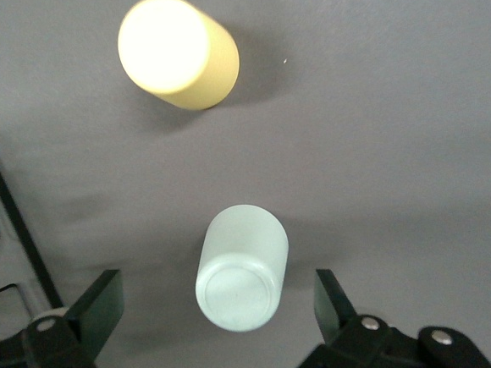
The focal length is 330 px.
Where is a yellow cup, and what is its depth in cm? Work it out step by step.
Position in the image: (179, 55)
Edges: (152, 93), (203, 14)
Size in the image = sqrt((203 - 152)^2 + (93 - 14)^2) = 94 px
Actual size ≈ 5.6 cm
Distance = focal length * actual size / size in the image = 330 * 5.6 / 94 = 19.7 cm
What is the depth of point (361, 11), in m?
0.253
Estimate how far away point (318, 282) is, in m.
0.137
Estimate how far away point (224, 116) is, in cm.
27.6
